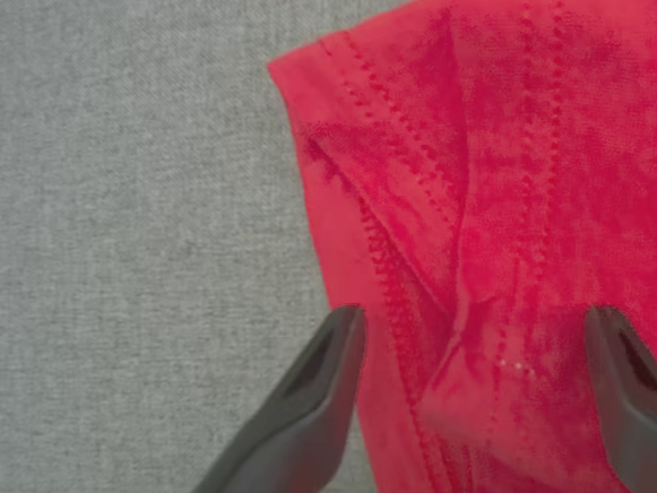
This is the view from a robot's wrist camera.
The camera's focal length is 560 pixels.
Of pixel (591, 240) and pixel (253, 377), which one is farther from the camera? pixel (253, 377)
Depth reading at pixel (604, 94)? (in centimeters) 9.1 cm
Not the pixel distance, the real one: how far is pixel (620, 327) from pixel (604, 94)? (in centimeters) 4.1 cm
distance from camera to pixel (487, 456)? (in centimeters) 10.5 cm
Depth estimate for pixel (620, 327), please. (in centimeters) 8.7 cm
